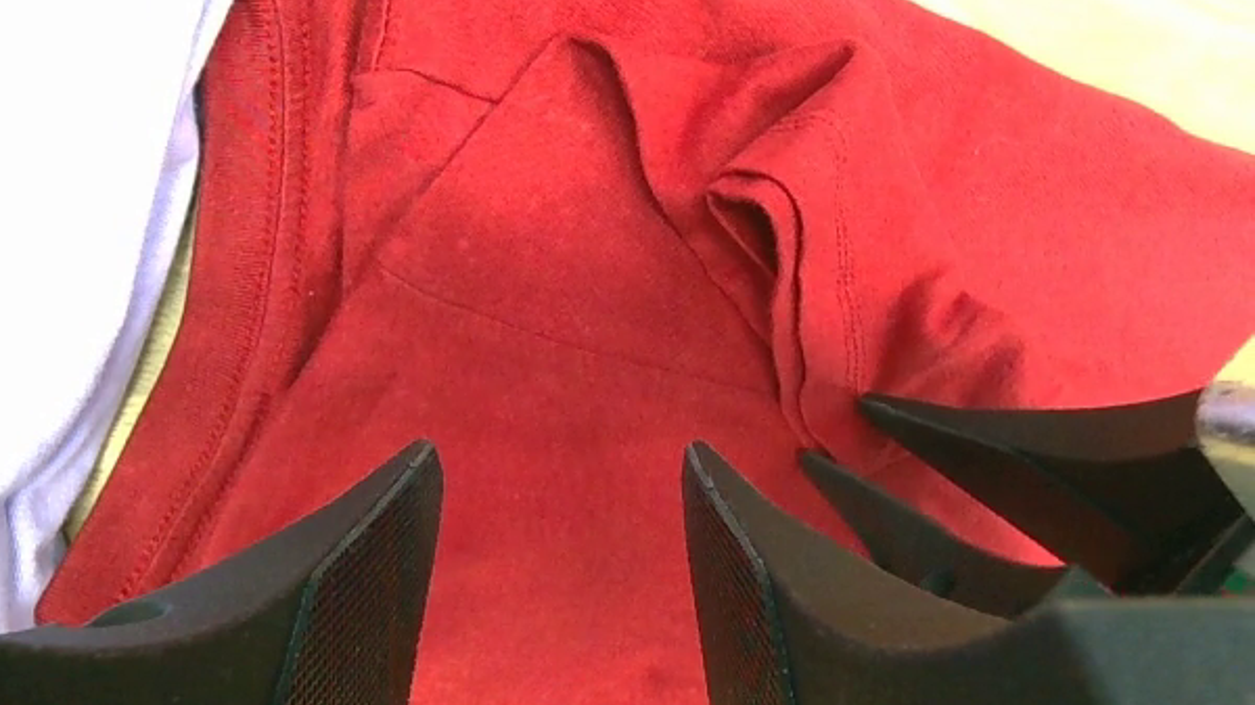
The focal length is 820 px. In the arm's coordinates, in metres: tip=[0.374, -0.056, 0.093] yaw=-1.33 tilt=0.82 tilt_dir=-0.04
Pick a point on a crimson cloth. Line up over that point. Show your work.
Crimson cloth: at (588, 180)
Going straight down, the gripper lands at: (490, 401)
Error right in the picture ≈ 0.027 m
Error up in the picture ≈ 0.059 m
Picture right, in the arm's axes = (cos(yaw), sin(yaw)) = (cos(-1.33), sin(-1.33)) = (0.238, -0.971)
Picture up, in the arm's axes = (-sin(yaw), cos(yaw)) = (0.971, 0.238)
Move = error right × picture right + error up × picture up = 0.027 × (0.238, -0.971) + 0.059 × (0.971, 0.238) = (0.064, -0.012) m
Goal = tip + move = (0.374, -0.056) + (0.064, -0.012) = (0.438, -0.068) m
Length of the move = √(0.064² + (-0.012)²) = 0.065 m
Already lined up (within 0.02 m)? 0.065 ≥ 0.02, so no
